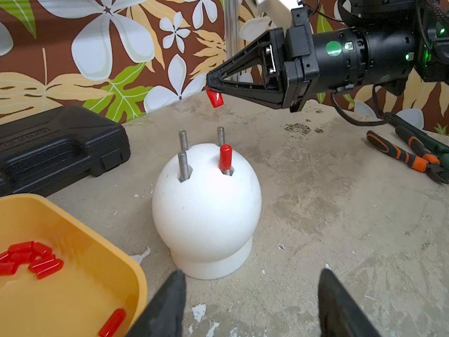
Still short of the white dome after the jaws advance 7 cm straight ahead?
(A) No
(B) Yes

B

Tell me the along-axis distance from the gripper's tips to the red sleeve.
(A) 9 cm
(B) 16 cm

B

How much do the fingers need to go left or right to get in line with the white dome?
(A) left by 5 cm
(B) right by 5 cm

A

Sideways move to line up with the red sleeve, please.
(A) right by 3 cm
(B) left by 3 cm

B

